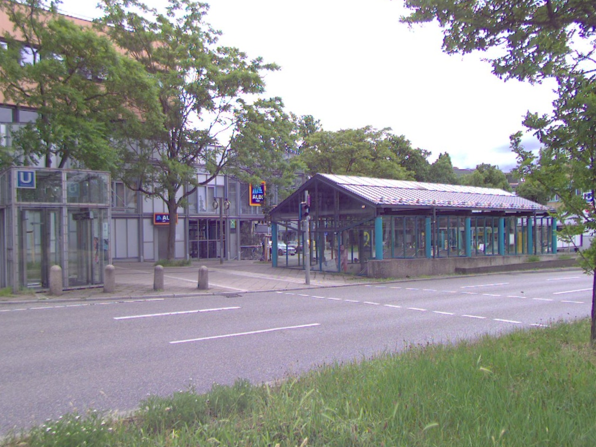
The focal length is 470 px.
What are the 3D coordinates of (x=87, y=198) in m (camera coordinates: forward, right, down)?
(15.02, -7.02, -0.82)

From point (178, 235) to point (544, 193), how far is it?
91.8ft

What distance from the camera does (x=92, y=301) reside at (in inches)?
452

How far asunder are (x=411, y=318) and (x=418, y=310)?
3.78 ft

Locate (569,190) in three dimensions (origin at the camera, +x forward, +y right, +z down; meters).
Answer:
(6.33, 3.45, -0.40)

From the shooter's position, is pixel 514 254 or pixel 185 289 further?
pixel 514 254

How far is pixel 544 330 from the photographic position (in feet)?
21.8

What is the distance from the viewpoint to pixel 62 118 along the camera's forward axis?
15.5 m

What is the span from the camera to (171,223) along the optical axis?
1027 inches

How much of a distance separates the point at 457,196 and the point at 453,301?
1585 cm

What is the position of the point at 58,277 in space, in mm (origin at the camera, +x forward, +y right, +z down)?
(12904, -6913, 1504)

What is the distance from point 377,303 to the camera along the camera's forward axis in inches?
438

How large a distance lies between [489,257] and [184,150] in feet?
58.0

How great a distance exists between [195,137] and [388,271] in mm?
11761

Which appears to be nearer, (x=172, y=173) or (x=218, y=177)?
(x=172, y=173)

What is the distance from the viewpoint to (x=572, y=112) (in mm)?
5334

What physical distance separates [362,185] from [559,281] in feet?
28.1

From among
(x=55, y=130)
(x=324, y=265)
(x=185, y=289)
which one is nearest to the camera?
(x=185, y=289)

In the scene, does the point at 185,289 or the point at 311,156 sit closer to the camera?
the point at 185,289

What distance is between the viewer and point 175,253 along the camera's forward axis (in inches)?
1230

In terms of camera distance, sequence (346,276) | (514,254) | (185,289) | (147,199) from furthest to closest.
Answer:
1. (147,199)
2. (514,254)
3. (346,276)
4. (185,289)

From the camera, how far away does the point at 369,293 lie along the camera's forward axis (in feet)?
43.2

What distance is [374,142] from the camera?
34.8 meters
